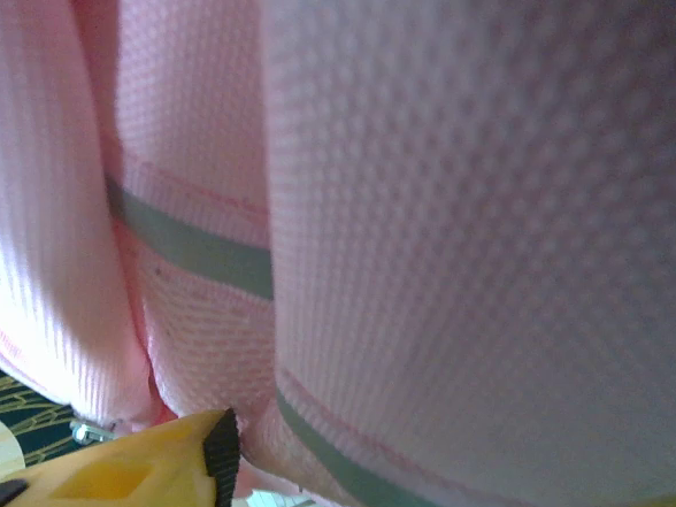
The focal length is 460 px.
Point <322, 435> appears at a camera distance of 7.6 centimeters.
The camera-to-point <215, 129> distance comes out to 7.4 centimeters.
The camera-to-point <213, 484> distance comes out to 7.9 centimeters.
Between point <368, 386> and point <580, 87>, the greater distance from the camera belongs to point <368, 386>.
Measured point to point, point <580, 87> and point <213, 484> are 8.1 centimeters apart.
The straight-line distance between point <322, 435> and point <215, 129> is 5.3 centimeters.
